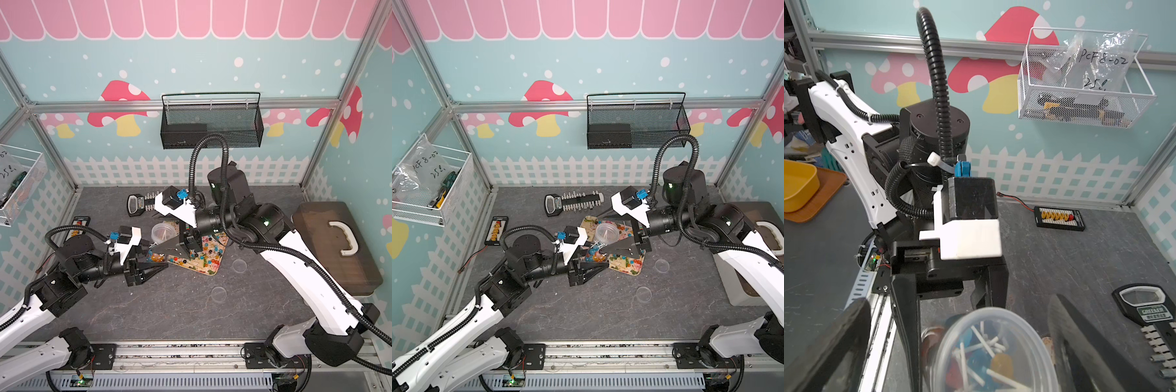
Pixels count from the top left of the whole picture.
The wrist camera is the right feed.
Before grasping the lid at pixel (994, 350), what lateral and vertical alignment move is needed? Reply in plain English.
Answer: The horizontal and vertical correction to target the lid at pixel (994, 350) is 1.9 centimetres right and 3.0 centimetres down.
